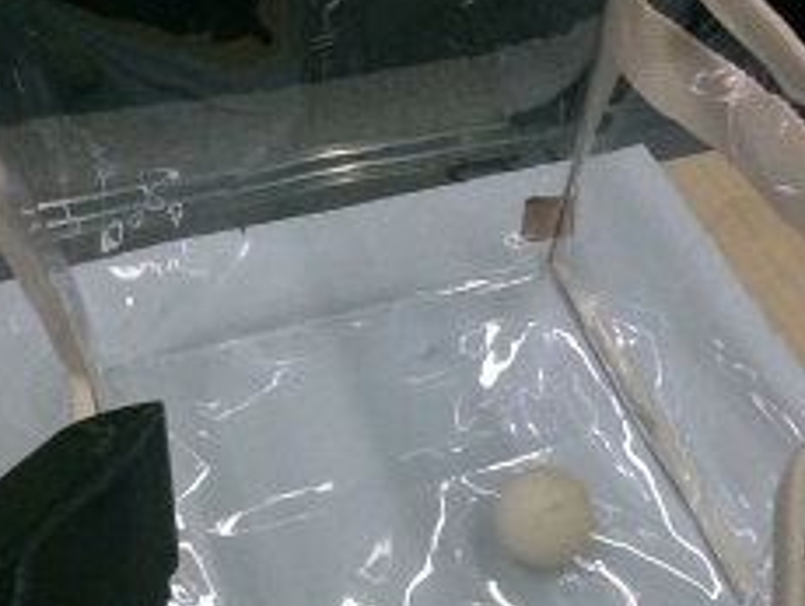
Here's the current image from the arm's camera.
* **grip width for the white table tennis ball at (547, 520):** 4.2 centimetres.
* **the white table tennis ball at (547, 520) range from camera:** 32.5 centimetres.
